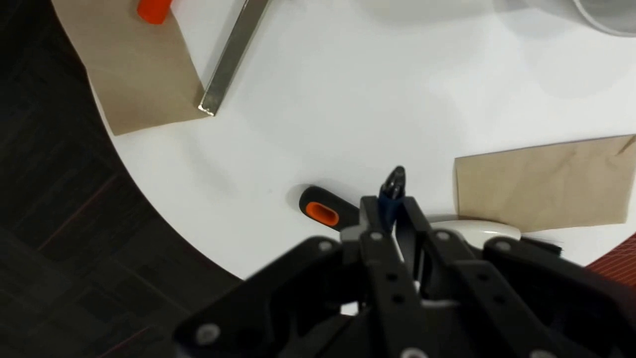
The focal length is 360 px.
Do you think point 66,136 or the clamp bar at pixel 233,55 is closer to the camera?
the clamp bar at pixel 233,55
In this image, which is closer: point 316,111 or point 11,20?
point 316,111
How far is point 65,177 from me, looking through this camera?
129.4 cm
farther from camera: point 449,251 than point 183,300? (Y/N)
N
